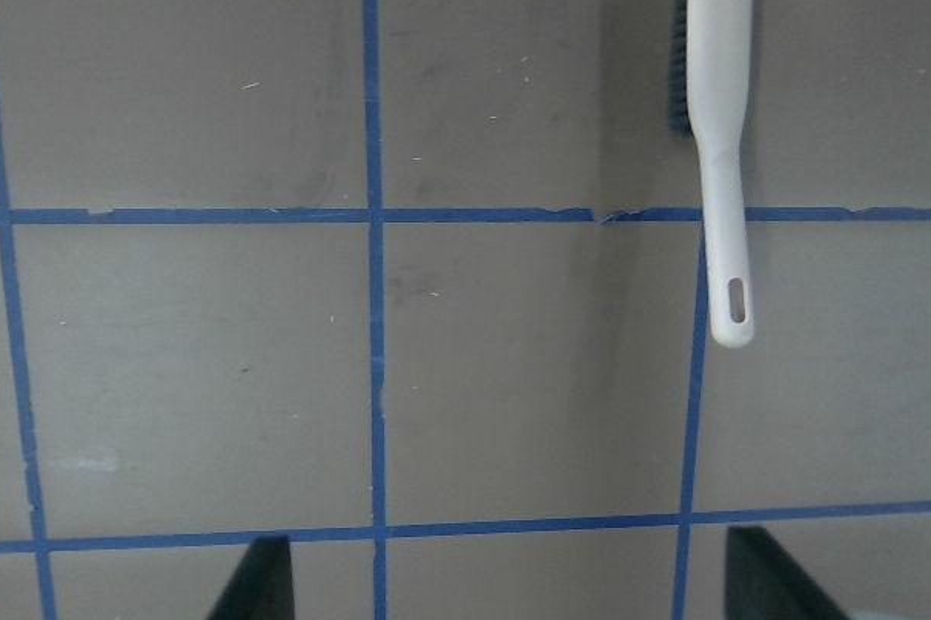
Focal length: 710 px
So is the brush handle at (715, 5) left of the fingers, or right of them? right
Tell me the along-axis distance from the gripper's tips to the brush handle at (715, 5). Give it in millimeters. 293 millimeters.
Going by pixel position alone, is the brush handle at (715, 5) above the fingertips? Yes.
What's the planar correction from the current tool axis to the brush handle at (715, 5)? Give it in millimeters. 145 millimeters right / 201 millimeters up.
